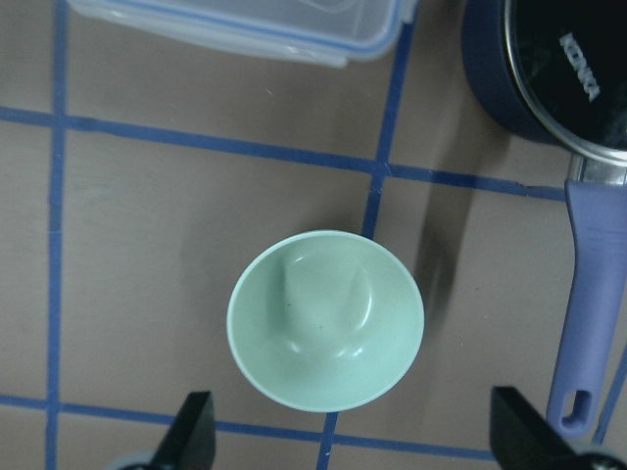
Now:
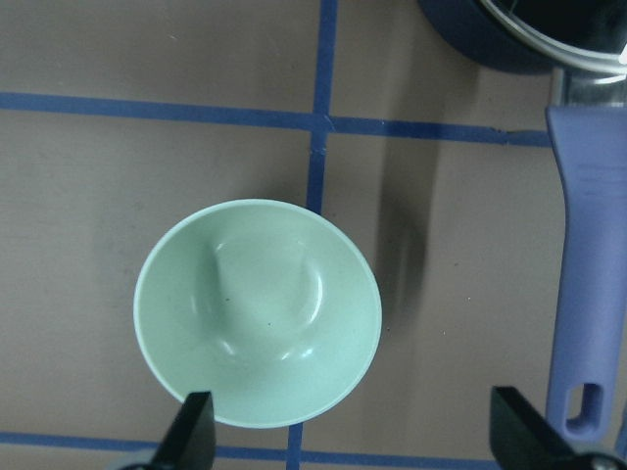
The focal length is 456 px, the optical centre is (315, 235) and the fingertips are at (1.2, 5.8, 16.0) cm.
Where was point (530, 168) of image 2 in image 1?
[543, 217]
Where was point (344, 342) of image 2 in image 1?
[386, 347]
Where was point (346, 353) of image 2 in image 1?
[388, 357]
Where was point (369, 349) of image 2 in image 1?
[409, 354]
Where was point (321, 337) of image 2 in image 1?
[366, 341]
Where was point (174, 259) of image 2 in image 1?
[257, 274]
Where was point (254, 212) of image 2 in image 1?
[325, 240]
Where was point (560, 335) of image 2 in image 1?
[562, 353]
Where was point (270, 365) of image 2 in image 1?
[321, 361]
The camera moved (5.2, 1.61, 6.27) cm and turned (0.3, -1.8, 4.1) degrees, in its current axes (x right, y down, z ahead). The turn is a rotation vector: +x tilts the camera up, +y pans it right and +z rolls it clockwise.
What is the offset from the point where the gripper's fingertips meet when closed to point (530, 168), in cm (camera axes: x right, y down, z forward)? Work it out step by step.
Match in image 1: (543, 217)
Lens distortion: small
Without the rotation = (543, 217) rotated by (-0.3, 1.8, -4.1) degrees = (559, 202)
Disparity in y = 202 − 168 = 34 px
Pixels from centre = 202 − 235 = -33 px
Depth = (focal length × move down − pixels from centre × move ahead) / disparity = (456 × 1.61 − (-33) × 6.27) / 34 = (734.16 − (-206.91)) / 34 = 941.07 / 34 = 27.7 cm
Right of the camera = (x − centre x) × depth / focal length = (530 − 315) × 27.7 / 456 = 13.1 cm
Down from the camera = (y − centre y) × depth / focal length = (168 − 235) × 27.7 / 456 = -4.1 cm
From the fingertips = (right, down, depth) − fingertips = (13.1, -4.1, 27.7) − (1.2, 5.8, 16.0) = (11.9, -9.9, 11.7) cm
Is that point where the fingertips would close? no
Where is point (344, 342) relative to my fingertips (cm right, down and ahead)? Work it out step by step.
Match in image 1: (386, 347)
Lens distortion: small
Without the rotation = (386, 347) rotated by (-0.3, 1.8, -4.1) degrees = (409, 344)
Disparity in x = 409 − 344 = 65 px
Pixels from centre = 409 − 315 = 94 px
Depth = (focal length × move right − pixels from centre × move ahead) / disparity = (456 × 5.2 − 94 × 6.27) / 65 = (2371.2 − 589.38) / 65 = 1781.82 / 65 = 27.4 cm
Right of the camera = (x − centre x) × depth / focal length = (344 − 315) × 27.4 / 456 = 1.7 cm
Down from the camera = (y − centre y) × depth / focal length = (342 − 235) × 27.4 / 456 = 6.4 cm
From the fingertips = (right, down, depth) − fingertips = (1.7, 6.4, 27.4) − (1.2, 5.8, 16.0) = (0.5, 0.6, 11.4) cm
Is that point where the fingertips would close? no
